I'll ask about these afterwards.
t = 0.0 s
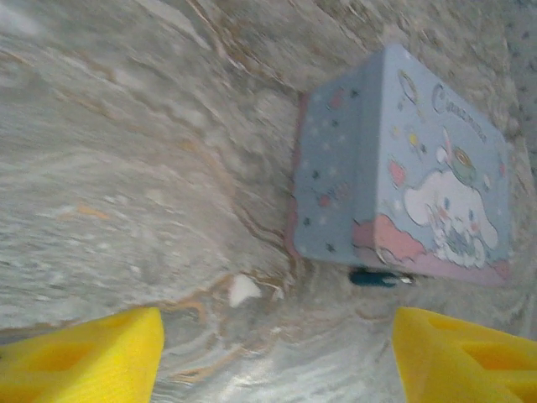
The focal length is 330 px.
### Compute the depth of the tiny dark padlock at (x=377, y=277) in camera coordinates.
235 mm

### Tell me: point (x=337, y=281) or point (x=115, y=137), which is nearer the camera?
Point (x=115, y=137)

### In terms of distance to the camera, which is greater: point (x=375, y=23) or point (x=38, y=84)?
Point (x=375, y=23)

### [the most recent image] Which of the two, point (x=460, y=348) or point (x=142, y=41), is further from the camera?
Point (x=142, y=41)

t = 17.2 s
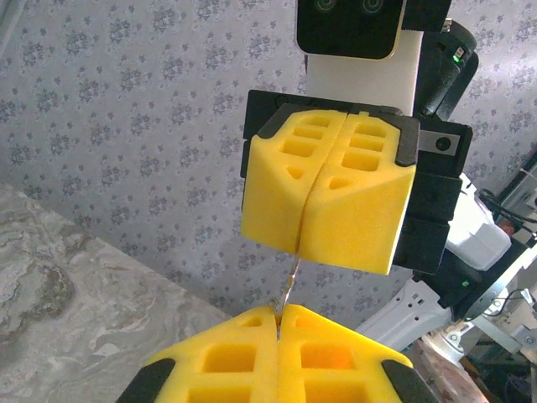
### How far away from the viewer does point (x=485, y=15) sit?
610 mm

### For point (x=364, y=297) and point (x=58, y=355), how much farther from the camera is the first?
371 mm

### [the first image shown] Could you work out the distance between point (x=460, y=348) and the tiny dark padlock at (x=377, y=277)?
173 mm

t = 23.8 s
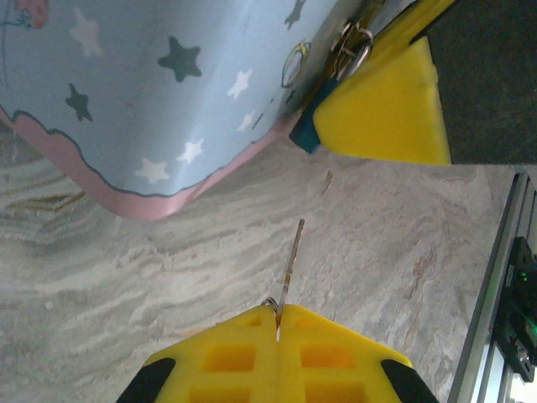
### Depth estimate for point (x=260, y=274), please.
180 mm

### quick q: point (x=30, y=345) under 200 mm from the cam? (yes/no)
Yes

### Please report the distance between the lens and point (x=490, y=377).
307 mm

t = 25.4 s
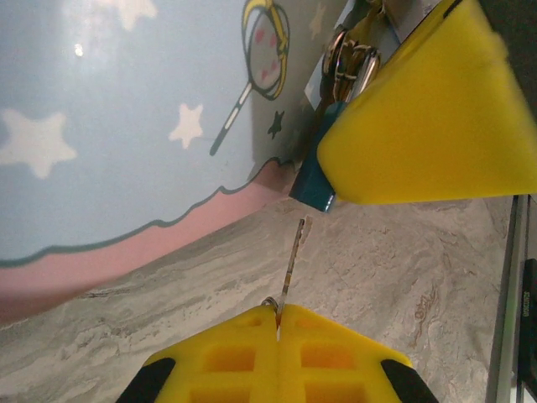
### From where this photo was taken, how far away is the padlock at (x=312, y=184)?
80 mm

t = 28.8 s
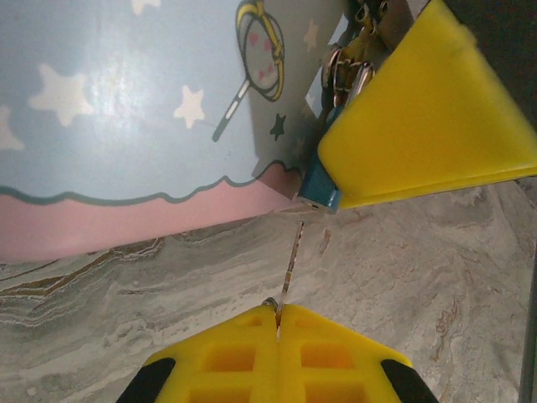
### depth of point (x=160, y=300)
158 mm

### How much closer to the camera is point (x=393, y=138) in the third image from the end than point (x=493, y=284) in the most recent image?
237 mm

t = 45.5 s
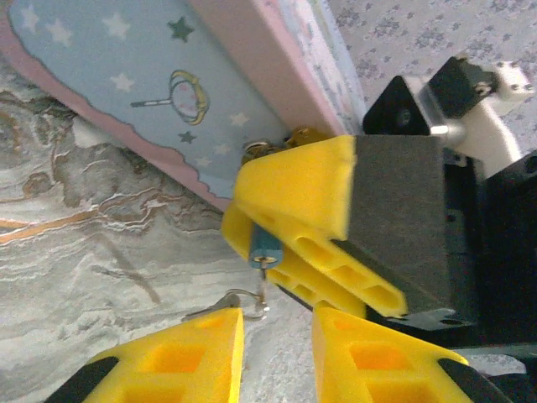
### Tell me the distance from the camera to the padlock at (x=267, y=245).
110 mm

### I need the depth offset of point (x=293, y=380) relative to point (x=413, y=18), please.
-446 mm

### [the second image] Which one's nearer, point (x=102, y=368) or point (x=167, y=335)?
Point (x=102, y=368)

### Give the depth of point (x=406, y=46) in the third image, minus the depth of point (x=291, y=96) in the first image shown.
-151 mm

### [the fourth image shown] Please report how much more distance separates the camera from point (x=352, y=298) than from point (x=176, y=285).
64 mm

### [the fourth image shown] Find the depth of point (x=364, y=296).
229 mm

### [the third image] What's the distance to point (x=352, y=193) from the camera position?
253 mm

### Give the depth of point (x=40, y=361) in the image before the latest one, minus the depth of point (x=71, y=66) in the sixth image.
26 mm

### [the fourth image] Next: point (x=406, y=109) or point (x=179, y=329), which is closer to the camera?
Point (x=406, y=109)

